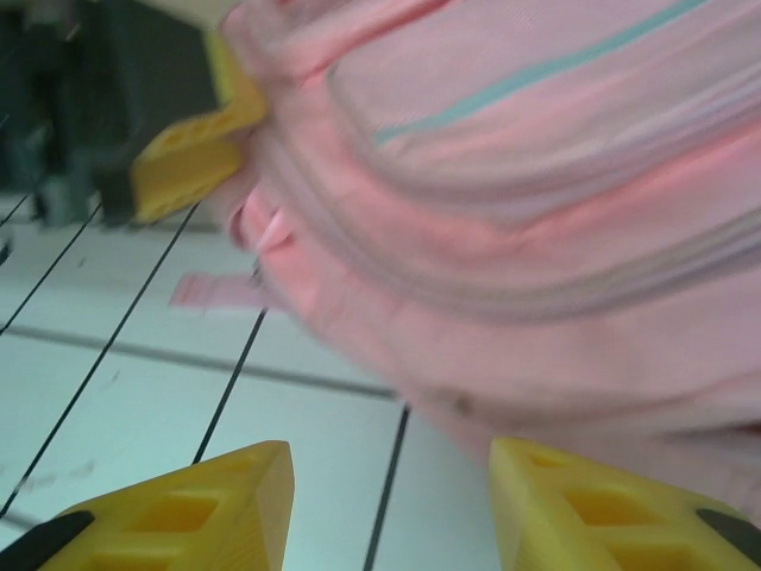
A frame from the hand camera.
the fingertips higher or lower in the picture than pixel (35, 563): higher
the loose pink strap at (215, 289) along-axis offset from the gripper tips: 20 centimetres
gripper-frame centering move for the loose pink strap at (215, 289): left 11 centimetres; down 6 centimetres
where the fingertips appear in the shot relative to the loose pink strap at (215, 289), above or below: below
